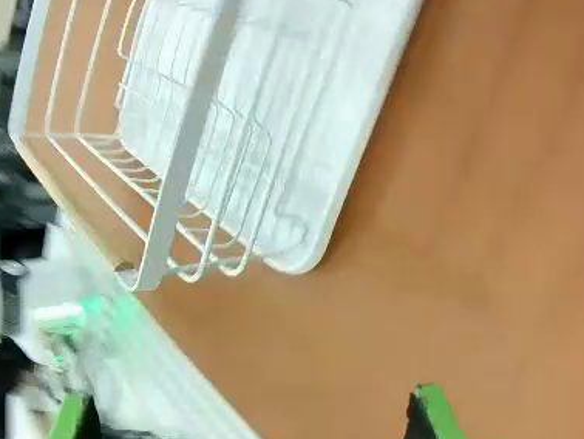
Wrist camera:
1. How far is the surface at 152,39 from me, looking through this camera in centimetres? A rough figure will do.
58 cm.
2. I'd like the distance from the camera to the surface at 268,353. I need it in centimetres. A rough figure will do.
44 cm.
3. Would you say the surface at 133,14 lies more than 40 cm from where the camera is? (Y/N)
Y.
4. Give the depth of the surface at 566,190 relative to the camera. I need it in centimetres. A rough figure will do.
28 cm.
5. Which is closest to the camera between the surface at 144,64 and the surface at 513,152?
The surface at 513,152.
6. What's the range from the camera to the surface at 161,254 in centimetres? A rough figure will do.
31 cm.
